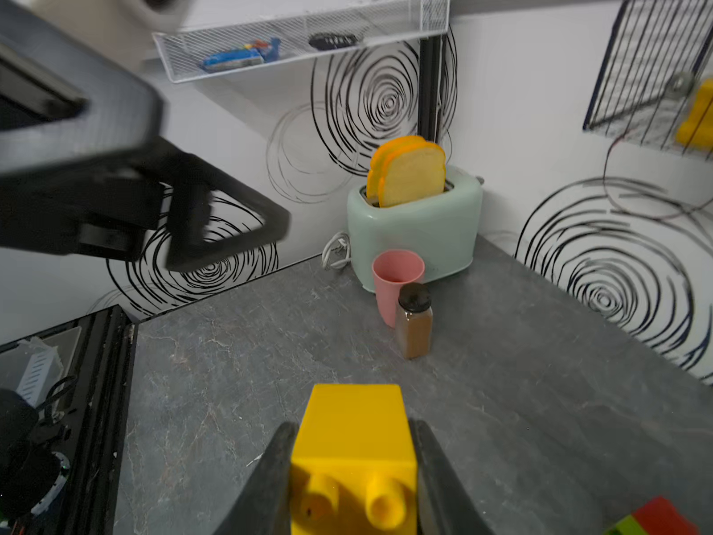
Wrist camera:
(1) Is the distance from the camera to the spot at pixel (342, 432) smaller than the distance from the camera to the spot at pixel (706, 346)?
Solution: yes
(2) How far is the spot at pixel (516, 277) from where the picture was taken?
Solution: approx. 22.1 inches
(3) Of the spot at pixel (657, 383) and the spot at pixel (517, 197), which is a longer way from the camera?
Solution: the spot at pixel (517, 197)
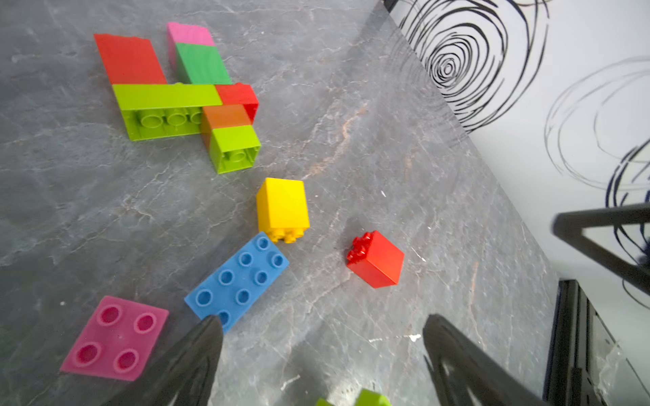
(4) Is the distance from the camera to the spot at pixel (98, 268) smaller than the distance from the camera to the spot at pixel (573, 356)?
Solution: yes
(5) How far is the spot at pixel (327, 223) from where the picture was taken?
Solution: approx. 9.1 inches
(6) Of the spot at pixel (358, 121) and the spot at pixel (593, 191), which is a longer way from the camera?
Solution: the spot at pixel (593, 191)
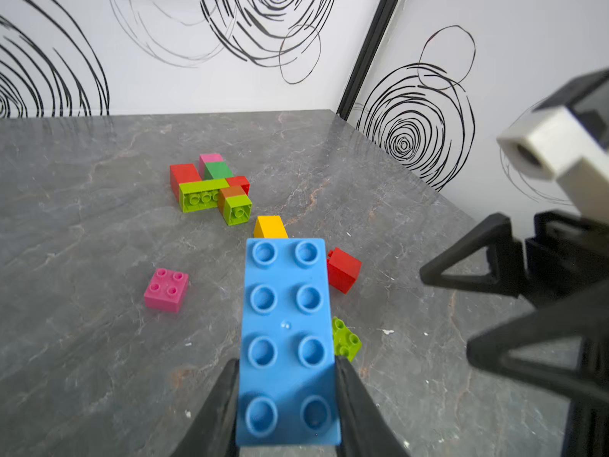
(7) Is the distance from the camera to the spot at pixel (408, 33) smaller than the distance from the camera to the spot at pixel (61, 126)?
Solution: no
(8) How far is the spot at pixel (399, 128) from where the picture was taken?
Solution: approx. 28.7 inches
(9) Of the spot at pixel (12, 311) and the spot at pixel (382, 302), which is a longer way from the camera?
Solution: the spot at pixel (382, 302)
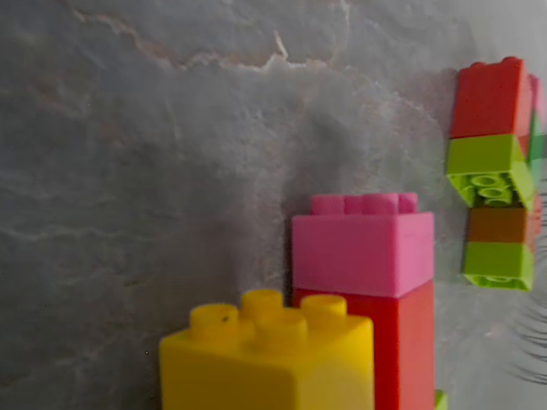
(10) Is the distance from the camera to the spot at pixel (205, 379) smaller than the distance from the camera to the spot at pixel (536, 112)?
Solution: yes
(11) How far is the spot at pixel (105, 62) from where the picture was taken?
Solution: approx. 3.4 inches
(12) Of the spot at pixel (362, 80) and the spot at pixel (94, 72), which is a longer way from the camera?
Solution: the spot at pixel (362, 80)
